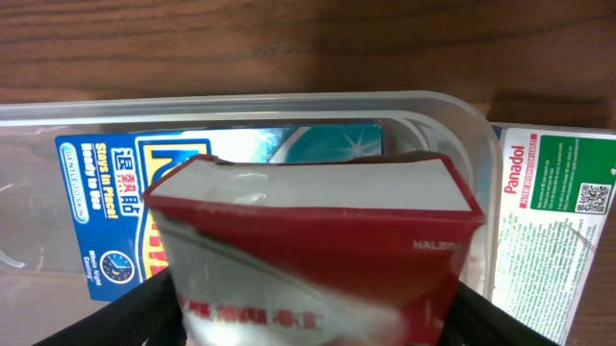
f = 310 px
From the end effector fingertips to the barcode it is 5.4 in.
